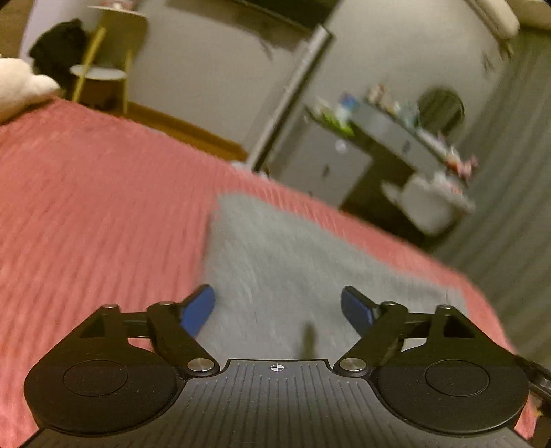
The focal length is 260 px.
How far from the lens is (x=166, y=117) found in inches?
70.78

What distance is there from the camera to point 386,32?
1416 mm

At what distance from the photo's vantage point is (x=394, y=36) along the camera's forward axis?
1431 mm

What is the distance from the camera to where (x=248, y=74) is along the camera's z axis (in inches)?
65.95

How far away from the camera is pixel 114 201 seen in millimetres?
264

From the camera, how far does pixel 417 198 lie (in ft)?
4.643

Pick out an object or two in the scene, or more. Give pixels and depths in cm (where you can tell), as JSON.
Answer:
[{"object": "small round side table", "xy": [100, 74]}, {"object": "pink ribbed bedspread", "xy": [103, 193], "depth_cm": 26.3}, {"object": "white pillow", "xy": [21, 86]}]

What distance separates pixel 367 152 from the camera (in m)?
1.474

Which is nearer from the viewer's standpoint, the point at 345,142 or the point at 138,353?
the point at 138,353

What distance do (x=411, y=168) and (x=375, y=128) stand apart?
0.369 m

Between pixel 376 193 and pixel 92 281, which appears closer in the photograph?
pixel 92 281

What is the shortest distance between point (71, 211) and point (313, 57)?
5.441 ft

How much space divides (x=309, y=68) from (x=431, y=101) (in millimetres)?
1100

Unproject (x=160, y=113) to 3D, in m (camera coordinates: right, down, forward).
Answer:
(-0.975, -0.960, 1.776)

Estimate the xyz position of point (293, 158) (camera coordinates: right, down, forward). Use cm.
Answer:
(7.3, -42.8, 147.5)

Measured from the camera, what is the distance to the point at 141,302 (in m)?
0.196

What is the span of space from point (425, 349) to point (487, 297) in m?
1.711

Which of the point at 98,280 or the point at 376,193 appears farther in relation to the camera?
the point at 376,193
